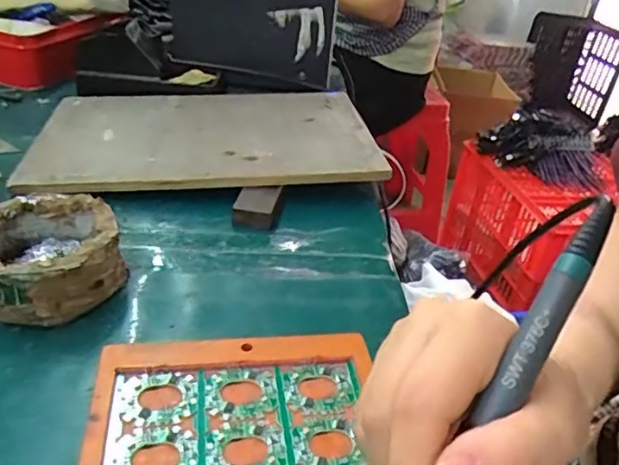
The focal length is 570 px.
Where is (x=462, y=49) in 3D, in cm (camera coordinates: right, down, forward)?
(73.0, -87.2, 271.8)

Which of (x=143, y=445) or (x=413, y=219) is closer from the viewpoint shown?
(x=143, y=445)

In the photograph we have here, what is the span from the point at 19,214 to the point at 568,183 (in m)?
1.231

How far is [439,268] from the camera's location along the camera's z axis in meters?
1.198

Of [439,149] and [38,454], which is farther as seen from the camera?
[439,149]

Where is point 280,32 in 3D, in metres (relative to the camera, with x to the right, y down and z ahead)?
(-0.034, -0.234, 0.665)

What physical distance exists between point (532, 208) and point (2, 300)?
3.886ft

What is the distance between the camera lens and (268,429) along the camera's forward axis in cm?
26.6

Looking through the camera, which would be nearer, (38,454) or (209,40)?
(38,454)

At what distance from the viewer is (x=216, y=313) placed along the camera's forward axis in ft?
1.162

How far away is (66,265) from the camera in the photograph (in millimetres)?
312

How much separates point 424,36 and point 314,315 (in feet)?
4.032

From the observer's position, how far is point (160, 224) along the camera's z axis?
0.424 meters

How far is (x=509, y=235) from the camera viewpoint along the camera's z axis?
1.301 meters

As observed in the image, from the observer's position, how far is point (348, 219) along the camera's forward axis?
1.490 ft

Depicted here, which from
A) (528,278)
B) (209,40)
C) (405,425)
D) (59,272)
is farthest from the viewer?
(528,278)

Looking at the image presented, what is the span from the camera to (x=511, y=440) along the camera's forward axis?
0.557ft

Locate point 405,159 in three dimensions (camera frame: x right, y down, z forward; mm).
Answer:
(269, -205, 1598)

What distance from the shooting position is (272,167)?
0.474 meters

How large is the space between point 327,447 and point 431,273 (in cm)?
70.6

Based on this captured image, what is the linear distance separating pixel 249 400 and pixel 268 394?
0.034 feet

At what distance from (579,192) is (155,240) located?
1159 millimetres

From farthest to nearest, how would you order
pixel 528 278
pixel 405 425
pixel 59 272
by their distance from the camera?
pixel 528 278 > pixel 59 272 > pixel 405 425
